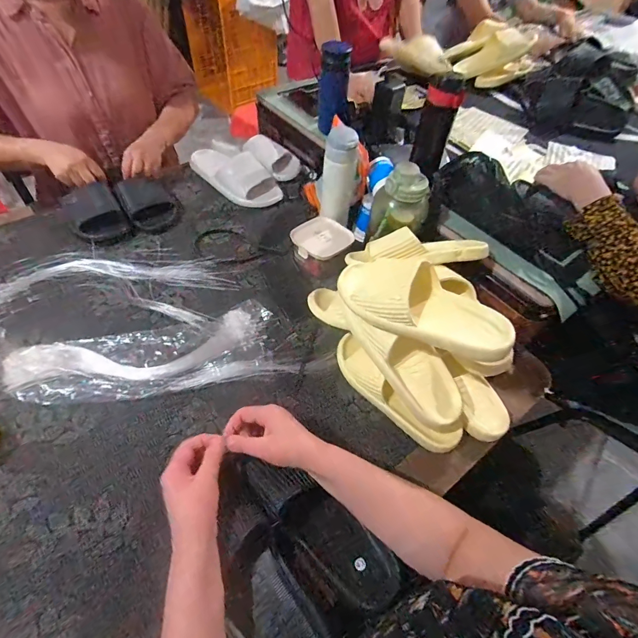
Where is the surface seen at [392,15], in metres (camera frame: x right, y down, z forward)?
(0.231, -0.956, 1.156)

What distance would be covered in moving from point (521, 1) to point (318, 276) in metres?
1.980

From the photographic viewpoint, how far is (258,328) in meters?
0.662

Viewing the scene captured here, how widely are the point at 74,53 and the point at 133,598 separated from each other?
1019 mm

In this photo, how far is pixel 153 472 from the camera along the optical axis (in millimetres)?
512

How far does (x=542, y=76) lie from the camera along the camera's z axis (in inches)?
40.71

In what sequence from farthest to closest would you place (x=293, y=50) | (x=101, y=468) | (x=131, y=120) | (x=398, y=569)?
(x=293, y=50)
(x=131, y=120)
(x=101, y=468)
(x=398, y=569)

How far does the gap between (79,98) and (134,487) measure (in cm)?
85.9

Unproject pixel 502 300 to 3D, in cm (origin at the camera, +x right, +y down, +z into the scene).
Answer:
(34.3, -3.4, 68.4)

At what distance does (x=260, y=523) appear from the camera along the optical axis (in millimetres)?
448

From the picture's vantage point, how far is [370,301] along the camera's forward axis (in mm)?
517

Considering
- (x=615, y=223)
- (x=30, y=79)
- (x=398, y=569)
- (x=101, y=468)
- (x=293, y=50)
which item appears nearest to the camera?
(x=398, y=569)

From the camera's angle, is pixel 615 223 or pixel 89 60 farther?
pixel 89 60

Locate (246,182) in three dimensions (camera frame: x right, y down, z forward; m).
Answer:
(-0.174, -0.324, 0.875)

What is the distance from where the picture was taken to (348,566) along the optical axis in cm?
44.6

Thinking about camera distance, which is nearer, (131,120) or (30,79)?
(30,79)

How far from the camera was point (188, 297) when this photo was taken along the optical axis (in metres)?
0.705

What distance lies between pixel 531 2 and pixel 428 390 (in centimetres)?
209.6

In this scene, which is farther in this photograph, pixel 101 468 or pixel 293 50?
pixel 293 50

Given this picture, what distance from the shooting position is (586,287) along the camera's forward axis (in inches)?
26.37

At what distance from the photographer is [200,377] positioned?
23.23 inches

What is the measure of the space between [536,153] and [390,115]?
392 mm

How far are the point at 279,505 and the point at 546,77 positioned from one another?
1267 millimetres
